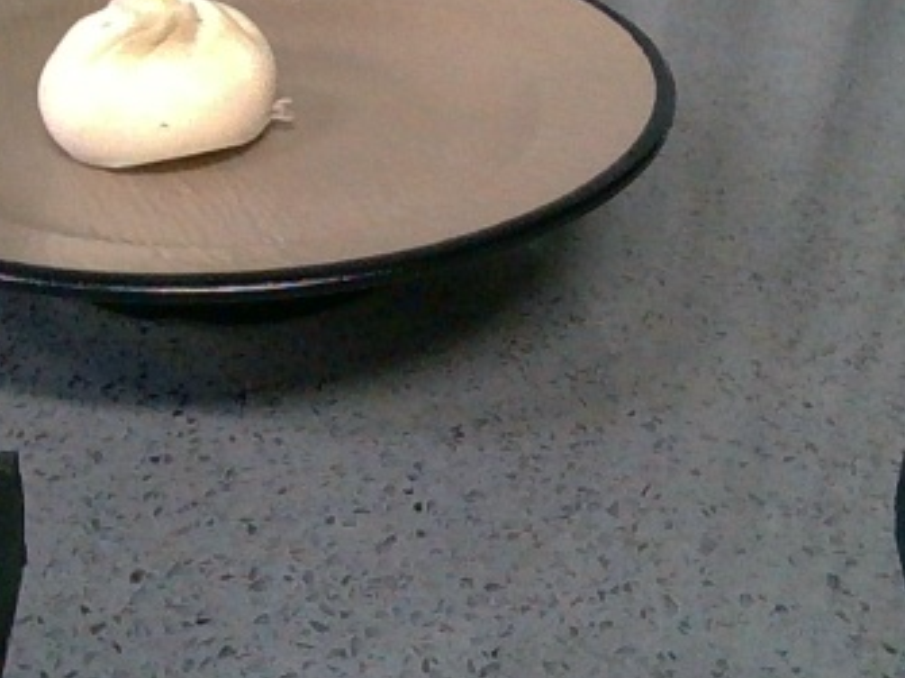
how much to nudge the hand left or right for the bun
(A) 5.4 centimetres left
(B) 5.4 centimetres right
A
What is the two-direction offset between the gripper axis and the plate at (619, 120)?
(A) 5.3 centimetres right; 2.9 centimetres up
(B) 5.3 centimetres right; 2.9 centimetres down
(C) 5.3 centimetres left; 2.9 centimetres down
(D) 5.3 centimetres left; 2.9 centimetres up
B
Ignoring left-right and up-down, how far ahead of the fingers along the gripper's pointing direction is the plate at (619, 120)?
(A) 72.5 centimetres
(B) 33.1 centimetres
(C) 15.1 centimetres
C
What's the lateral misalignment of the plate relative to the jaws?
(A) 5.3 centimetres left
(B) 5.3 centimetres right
B
